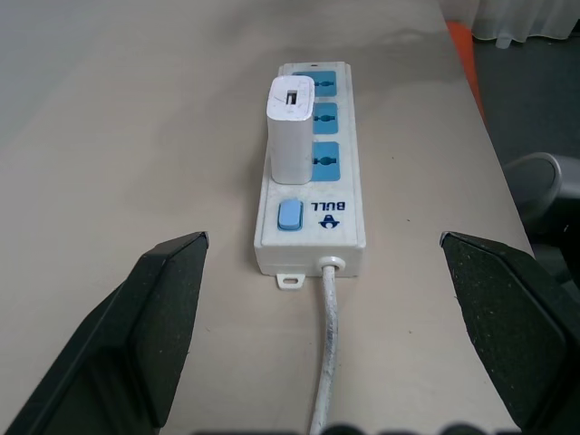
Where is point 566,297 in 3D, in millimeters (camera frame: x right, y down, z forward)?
(50, 14, 64)

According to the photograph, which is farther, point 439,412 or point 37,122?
point 37,122

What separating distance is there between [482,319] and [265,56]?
1.065 feet

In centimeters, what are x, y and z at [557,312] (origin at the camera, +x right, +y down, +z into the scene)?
(4.7, 1.6, 6.2)

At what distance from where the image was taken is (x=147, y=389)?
0.209ft

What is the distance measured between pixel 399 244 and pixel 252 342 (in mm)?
101

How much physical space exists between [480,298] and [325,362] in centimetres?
10.7

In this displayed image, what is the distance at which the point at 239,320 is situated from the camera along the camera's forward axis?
19.4 cm

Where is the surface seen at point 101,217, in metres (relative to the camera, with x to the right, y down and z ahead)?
(-0.128, -0.001, 0.240)

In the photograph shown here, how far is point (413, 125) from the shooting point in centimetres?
27.1

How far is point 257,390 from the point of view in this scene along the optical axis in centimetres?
17.2

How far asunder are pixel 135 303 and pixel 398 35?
37.3 cm

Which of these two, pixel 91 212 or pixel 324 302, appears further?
pixel 91 212

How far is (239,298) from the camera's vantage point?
0.660ft

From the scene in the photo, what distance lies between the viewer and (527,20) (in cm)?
130.7

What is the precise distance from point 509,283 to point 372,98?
0.819ft

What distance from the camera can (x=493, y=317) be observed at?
7.7cm

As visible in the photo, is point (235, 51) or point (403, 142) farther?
point (235, 51)

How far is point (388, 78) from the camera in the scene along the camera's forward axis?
12.20 inches

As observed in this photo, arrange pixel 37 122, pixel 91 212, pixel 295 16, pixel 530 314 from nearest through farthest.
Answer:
pixel 530 314
pixel 91 212
pixel 37 122
pixel 295 16

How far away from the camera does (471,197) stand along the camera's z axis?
0.229m

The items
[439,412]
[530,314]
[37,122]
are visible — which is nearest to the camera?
[530,314]

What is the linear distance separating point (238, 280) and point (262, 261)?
0.90 inches
